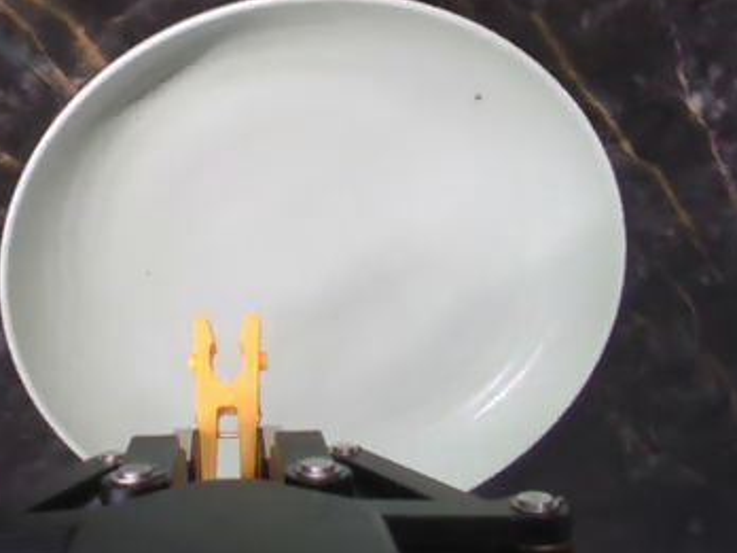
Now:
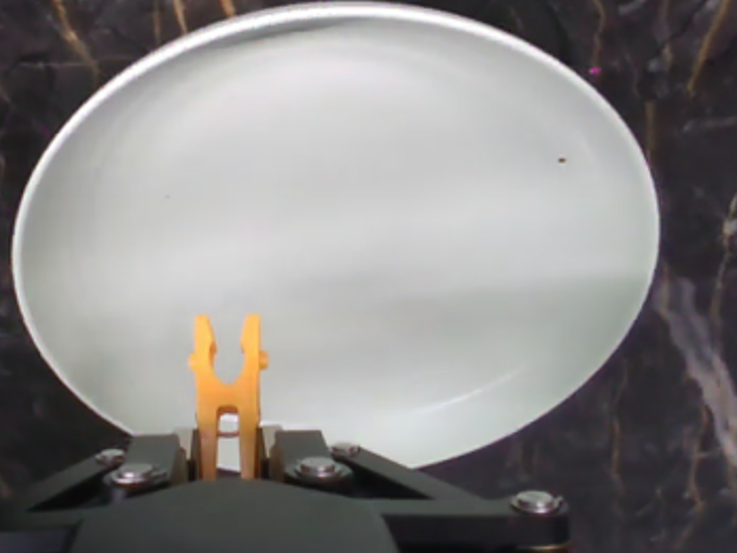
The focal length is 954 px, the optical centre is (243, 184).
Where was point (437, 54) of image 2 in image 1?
[304, 43]
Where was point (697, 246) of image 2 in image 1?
[674, 136]
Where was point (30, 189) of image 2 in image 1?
[4, 296]
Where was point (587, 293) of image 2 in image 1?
[575, 217]
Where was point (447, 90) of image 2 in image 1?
[337, 74]
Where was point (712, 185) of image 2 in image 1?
[648, 68]
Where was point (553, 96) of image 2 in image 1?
[420, 35]
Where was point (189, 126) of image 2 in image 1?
[133, 198]
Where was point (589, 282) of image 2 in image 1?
[571, 205]
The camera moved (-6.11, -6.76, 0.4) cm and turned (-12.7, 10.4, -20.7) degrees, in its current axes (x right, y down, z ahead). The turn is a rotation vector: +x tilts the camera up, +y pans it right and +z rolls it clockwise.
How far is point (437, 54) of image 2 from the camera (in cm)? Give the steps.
Same point in image 1: (304, 43)
Lens distortion: small
Without the rotation = (304, 43) rotated by (12.7, -10.4, 20.7) degrees = (220, -179)
Parallax in y = -179 - 54 = -233 px
Pixels from centre = -179 - 184 = -363 px
Depth = (focal length * move down - pixels from centre * move ahead) / parallax = (954 * (-6.76) - (-363) * 0.4) / (-233) = (-6449.04 - (-145.2)) / (-233) = -6303.84 / (-233) = 27.1 cm
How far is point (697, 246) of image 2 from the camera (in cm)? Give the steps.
Same point in image 1: (674, 136)
Lens distortion: small
Without the rotation = (674, 136) rotated by (12.7, -10.4, 20.7) degrees = (515, 53)
Parallax in y = 53 - 246 = -193 px
Pixels from centre = 53 - 184 = -131 px
Depth = (focal length * move down - pixels from centre * move ahead) / parallax = (954 * (-6.76) - (-131) * 0.4) / (-193) = (-6449.04 - (-52.4)) / (-193) = -6396.64 / (-193) = 33.1 cm
